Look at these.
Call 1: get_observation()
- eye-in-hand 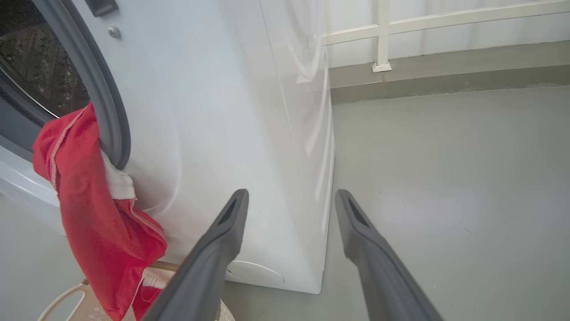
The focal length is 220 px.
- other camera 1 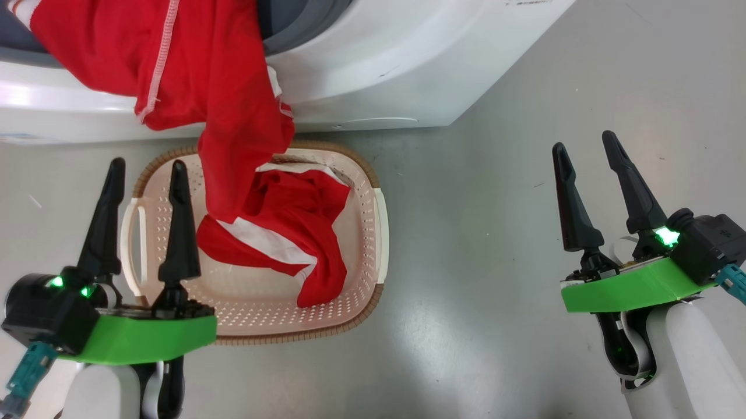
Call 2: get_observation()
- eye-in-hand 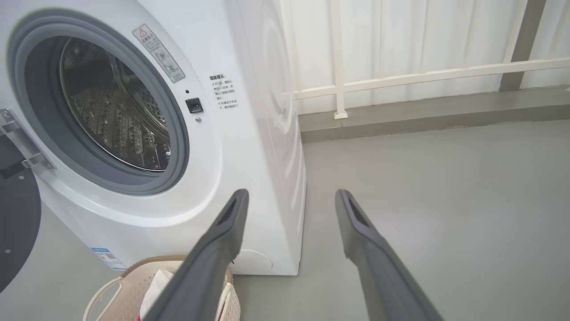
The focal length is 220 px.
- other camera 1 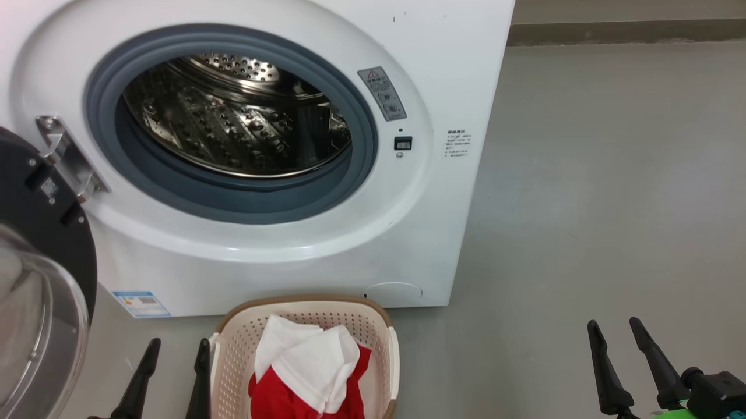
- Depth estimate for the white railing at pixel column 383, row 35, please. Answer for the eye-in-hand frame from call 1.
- About 0.860 m.
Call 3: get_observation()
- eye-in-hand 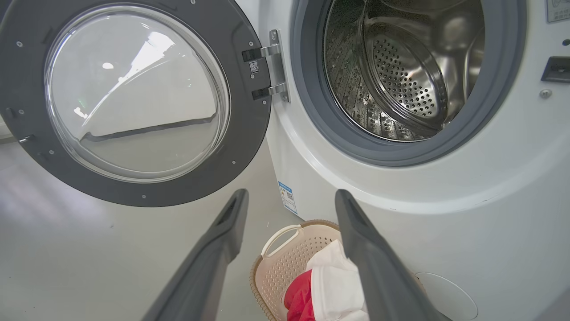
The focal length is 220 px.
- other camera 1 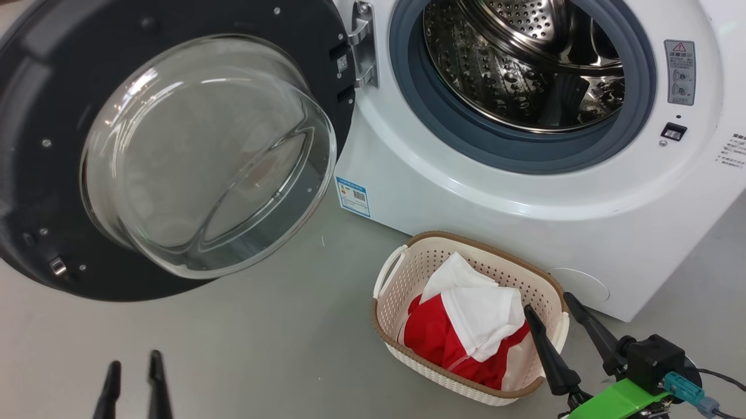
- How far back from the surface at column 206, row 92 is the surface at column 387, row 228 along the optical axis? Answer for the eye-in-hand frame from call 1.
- It's 0.331 m farther away.
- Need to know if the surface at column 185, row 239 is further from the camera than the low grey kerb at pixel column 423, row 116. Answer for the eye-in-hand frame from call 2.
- no
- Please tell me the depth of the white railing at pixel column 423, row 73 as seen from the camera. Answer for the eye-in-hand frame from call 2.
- It's 1.072 m away.
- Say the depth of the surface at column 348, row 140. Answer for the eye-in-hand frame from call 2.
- Roughly 1.173 m from the viewpoint.
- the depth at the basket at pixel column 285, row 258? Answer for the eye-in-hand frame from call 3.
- The camera is 0.512 m from the basket at pixel column 285, row 258.
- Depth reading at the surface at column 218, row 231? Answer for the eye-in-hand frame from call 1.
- About 0.079 m.
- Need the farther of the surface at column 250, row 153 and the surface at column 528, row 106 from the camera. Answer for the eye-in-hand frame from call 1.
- The surface at column 528, row 106 lies farther out.
